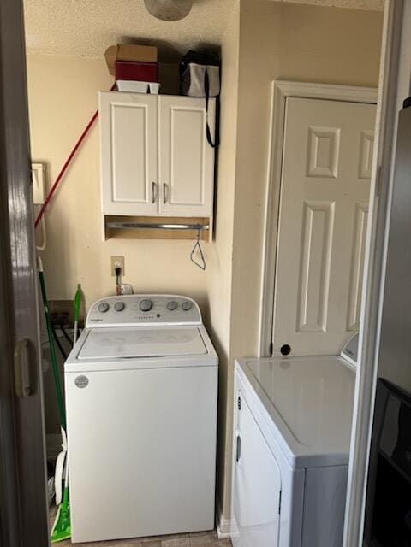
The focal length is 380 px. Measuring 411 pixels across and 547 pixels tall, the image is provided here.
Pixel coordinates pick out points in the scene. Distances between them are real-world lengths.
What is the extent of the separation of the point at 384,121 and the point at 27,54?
2.11 m

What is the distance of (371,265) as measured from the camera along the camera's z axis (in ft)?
2.67

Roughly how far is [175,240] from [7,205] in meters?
1.87

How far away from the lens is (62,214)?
2299 mm

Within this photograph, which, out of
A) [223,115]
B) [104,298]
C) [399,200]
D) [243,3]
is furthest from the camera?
[104,298]

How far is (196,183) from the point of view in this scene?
2061mm

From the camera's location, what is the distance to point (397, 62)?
0.74 m

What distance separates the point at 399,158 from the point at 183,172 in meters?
1.47

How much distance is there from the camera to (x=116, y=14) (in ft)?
5.68

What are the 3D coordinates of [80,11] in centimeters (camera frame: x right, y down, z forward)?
(-56, -116, 171)

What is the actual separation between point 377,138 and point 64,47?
1.95 m

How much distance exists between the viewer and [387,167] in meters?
0.77

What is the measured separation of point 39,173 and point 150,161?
69cm

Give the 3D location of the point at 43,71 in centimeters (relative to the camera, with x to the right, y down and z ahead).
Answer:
(-92, -114, 217)

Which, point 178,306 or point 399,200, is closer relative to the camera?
point 399,200

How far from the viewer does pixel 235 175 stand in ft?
5.53

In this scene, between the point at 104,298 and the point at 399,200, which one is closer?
the point at 399,200

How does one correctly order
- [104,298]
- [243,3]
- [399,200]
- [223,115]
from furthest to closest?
[104,298] > [223,115] > [243,3] > [399,200]

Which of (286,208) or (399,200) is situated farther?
(286,208)

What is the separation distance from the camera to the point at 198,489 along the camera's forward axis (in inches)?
74.7

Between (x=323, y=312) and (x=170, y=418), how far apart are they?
88 centimetres

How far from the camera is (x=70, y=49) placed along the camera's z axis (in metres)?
2.11

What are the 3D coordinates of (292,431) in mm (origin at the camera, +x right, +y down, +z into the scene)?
(279, 508, 1237)
